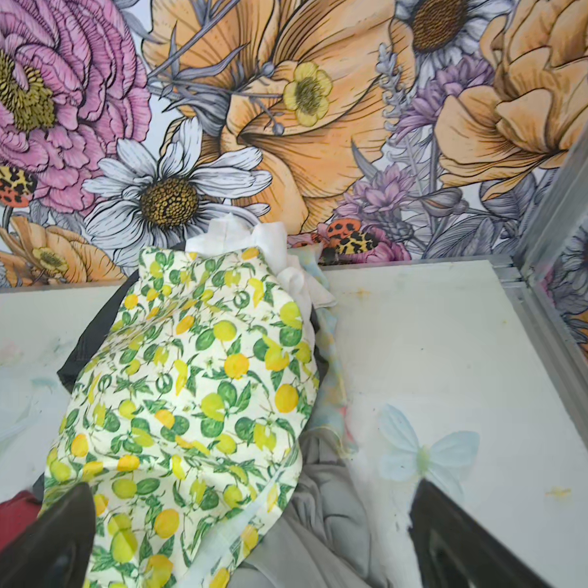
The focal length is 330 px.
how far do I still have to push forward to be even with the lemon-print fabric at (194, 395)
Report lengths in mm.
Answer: 178 millimetres
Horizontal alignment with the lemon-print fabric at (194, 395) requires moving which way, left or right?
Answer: left
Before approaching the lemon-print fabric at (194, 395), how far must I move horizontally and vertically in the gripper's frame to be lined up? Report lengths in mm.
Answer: 51 millimetres left and 114 millimetres down
